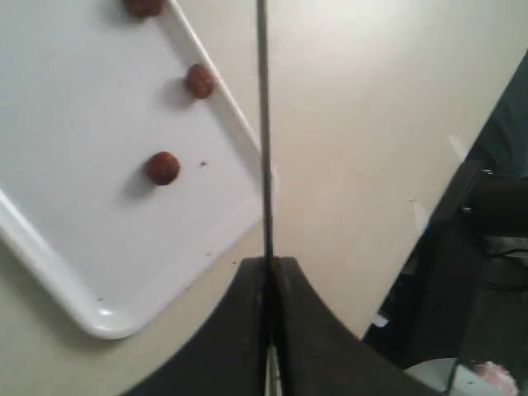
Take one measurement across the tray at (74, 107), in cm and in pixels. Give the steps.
Physical size ≈ 22.4 cm
Opposite edges: (130, 19), (130, 334)
Size in pixels = 334 − 19 = 315 px
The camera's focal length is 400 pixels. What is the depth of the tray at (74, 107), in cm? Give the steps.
Depth = focal length × physical size ÷ size in pixels = 400 × 22.4 ÷ 315 = 28.4 cm
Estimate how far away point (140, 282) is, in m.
0.294
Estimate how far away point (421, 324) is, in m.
0.458
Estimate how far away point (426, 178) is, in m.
0.495
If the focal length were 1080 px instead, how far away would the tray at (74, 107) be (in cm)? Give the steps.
Depth = focal length × physical size ÷ size in pixels = 1080 × 22.4 ÷ 315 = 76.8 cm
